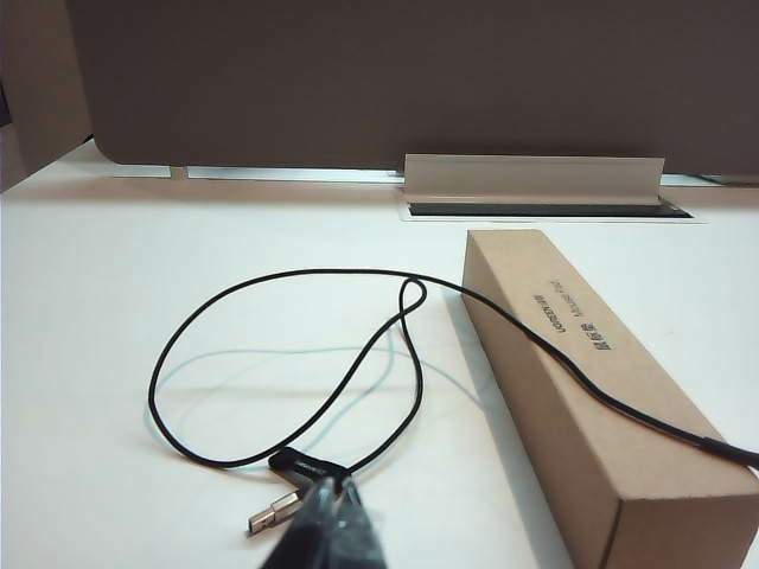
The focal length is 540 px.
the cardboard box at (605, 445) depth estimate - 24.1 centimeters.
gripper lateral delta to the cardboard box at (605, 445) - Right 10.4 centimeters.
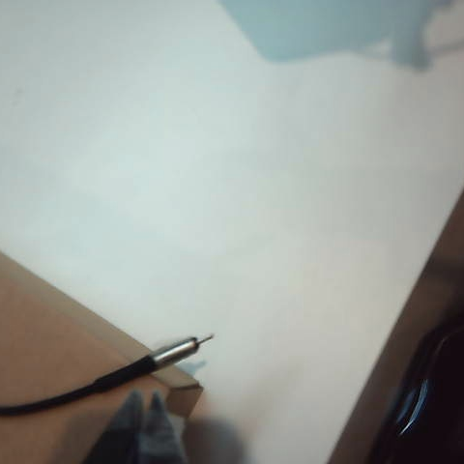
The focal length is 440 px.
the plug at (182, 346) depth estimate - 17.2 centimeters.
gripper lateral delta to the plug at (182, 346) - Right 0.6 centimeters.
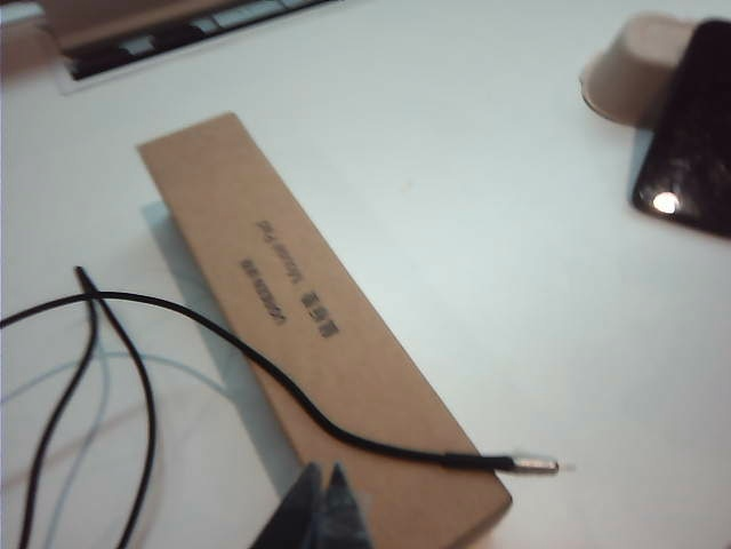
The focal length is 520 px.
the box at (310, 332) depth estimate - 24.9 centimeters.
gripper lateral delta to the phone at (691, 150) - Right 23.4 centimeters.
